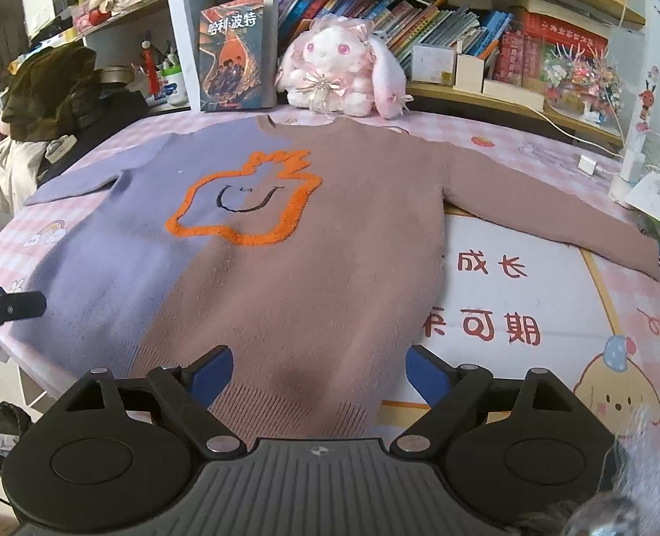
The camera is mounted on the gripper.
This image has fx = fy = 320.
the printed desk cover at column 493, row 305 depth (from camera) (m)	0.211
the bunny at column 337, row 80 or the sweater at column 302, row 279 farther away	bunny
the surface at column 190, row 89 camera depth (m)	0.573
